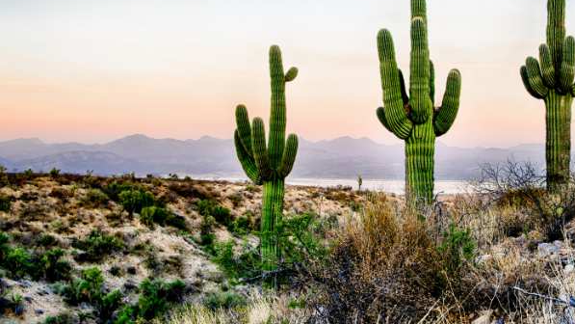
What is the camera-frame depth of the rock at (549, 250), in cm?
634.4
